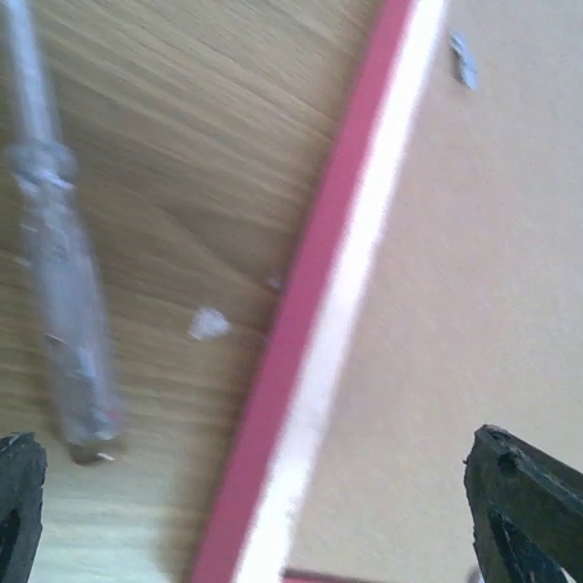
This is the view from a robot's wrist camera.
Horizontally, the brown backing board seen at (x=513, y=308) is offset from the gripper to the right.
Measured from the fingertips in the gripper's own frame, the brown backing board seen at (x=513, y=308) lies 119 mm right, 38 mm down and 130 mm forward.
